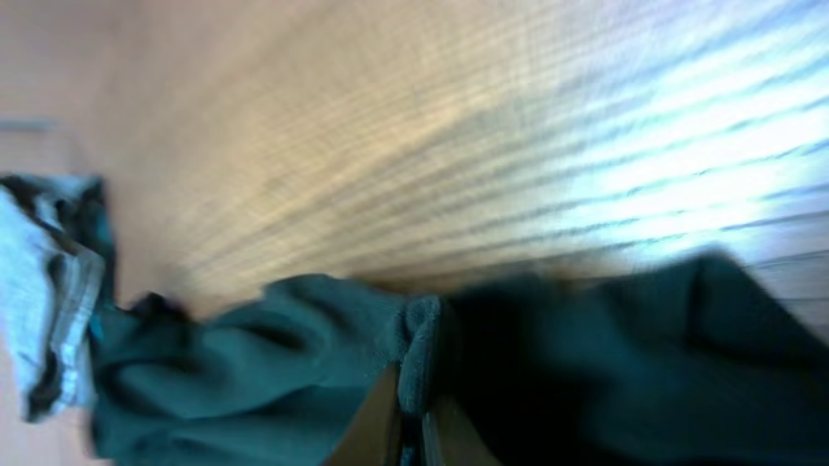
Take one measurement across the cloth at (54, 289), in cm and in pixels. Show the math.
Physical size: about 31.1 cm
Edges: (54, 177), (54, 413)
Size in pixels = 413 - 177 = 236 px
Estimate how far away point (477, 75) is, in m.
0.180
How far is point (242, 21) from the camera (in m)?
0.309
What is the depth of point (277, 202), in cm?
28.4
